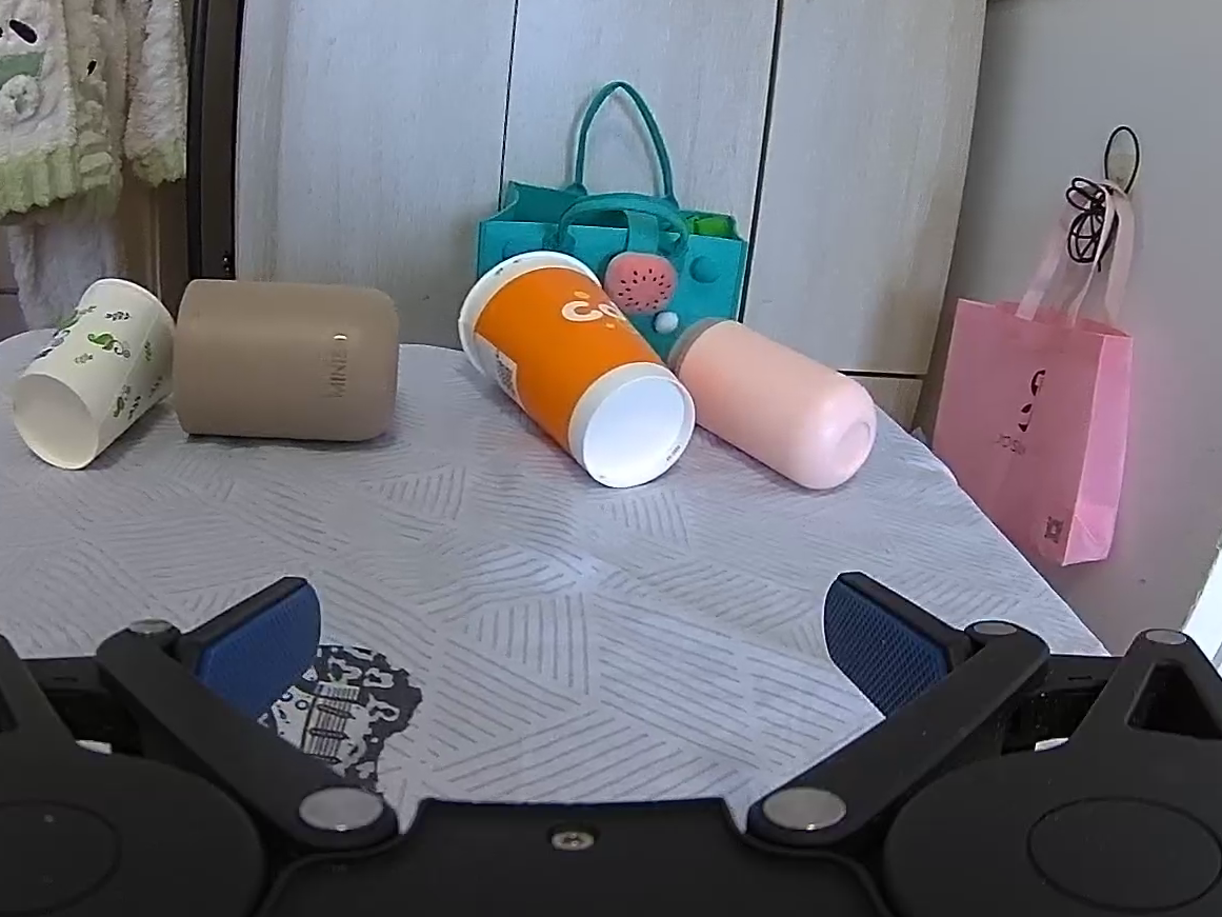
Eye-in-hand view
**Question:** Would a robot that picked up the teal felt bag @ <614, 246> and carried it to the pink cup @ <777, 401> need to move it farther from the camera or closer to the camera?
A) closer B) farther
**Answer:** A) closer

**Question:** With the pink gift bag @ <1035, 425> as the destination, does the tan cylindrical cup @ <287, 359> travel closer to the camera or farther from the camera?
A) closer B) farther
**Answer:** B) farther

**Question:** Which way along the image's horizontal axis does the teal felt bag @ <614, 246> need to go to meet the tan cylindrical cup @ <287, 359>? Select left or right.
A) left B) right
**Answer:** A) left

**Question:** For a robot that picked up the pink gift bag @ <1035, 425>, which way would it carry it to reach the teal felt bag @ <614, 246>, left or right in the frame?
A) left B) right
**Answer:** A) left

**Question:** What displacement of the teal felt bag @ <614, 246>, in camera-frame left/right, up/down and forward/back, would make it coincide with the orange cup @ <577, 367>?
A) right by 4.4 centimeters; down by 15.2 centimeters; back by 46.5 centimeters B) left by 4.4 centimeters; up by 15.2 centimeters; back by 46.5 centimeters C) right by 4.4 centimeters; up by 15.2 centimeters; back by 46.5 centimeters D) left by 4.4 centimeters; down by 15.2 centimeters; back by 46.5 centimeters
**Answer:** D) left by 4.4 centimeters; down by 15.2 centimeters; back by 46.5 centimeters

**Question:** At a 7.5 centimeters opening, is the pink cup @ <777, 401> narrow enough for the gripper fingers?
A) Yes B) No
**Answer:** A) Yes

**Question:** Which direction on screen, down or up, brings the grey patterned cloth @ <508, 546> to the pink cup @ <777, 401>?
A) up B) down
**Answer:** A) up

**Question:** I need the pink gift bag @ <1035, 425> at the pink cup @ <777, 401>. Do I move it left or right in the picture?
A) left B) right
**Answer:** A) left

